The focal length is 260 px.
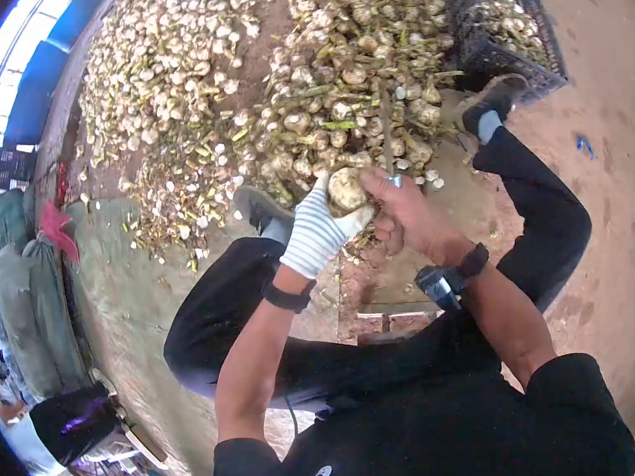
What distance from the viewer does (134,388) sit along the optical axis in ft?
3.32

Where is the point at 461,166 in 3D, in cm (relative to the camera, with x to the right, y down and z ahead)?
(40.1, -20.0, 61.8)

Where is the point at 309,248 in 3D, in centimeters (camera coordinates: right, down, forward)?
(-1.0, 1.3, 32.9)

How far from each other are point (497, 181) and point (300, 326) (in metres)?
0.74

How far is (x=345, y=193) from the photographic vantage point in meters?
0.31

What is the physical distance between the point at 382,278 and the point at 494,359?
0.39 meters

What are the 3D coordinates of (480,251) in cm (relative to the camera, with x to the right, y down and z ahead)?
(20.5, 1.8, 27.8)

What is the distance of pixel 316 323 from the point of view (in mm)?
727

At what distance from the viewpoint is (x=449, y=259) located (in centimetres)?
29.0

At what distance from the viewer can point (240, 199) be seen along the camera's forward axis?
0.70 m

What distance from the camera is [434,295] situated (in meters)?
0.28

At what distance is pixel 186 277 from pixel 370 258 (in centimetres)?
63.4

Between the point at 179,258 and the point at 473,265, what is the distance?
88.0 centimetres

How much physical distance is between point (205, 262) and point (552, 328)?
1284mm

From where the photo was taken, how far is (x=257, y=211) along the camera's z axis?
0.65m

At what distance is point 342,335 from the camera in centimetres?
71.5

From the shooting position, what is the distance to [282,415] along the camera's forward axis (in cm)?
77.7
